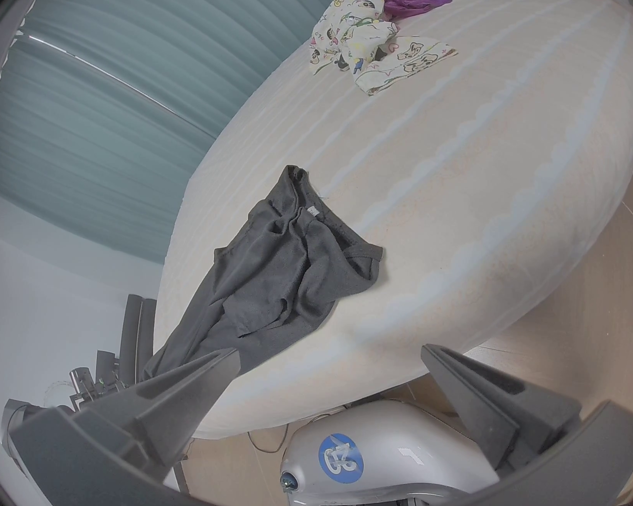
Input: Distance from camera to the surface at 411,99: does it exceed 400 mm? (Y/N)
Output: N
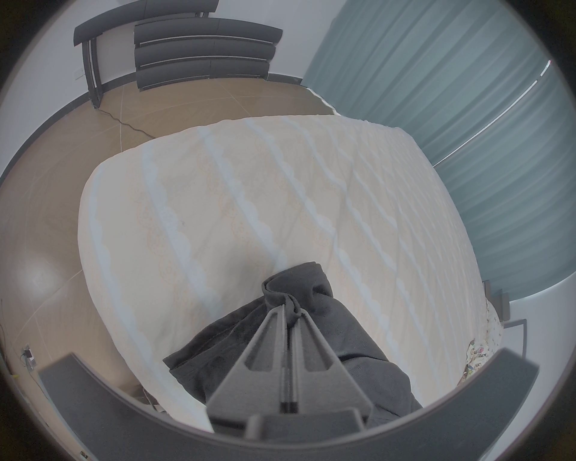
Input: Distance from camera to the surface at 182,128: does it exceed 500 mm? (Y/N)
Output: Y
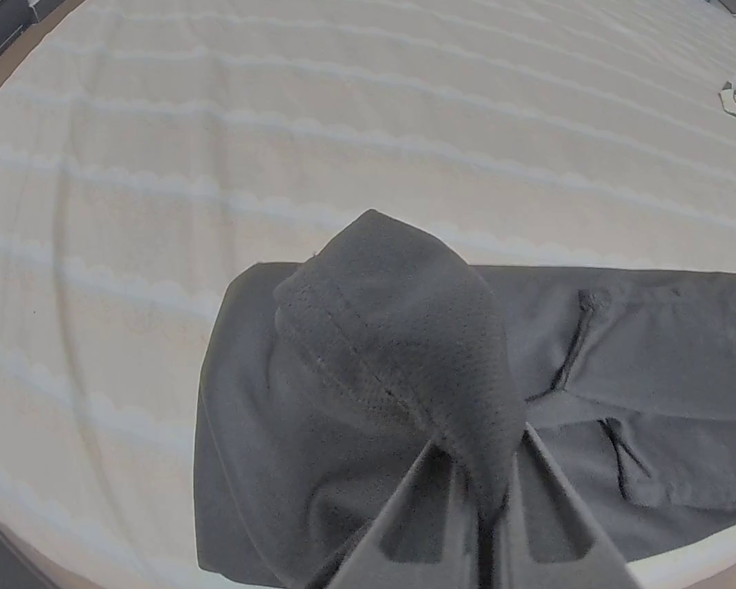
Input: Distance from camera to the surface at 222,382: does it exceed 400 mm? (Y/N)
Output: N
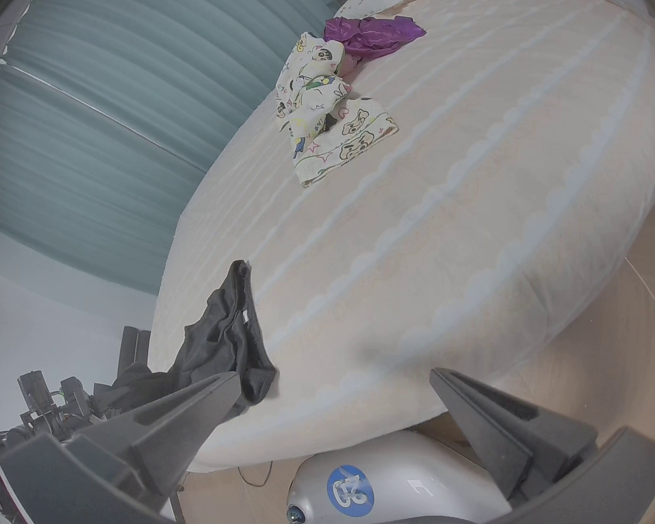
Input: Distance from camera to the surface at 452,208: does it exceed 200 mm? (Y/N)
Output: N
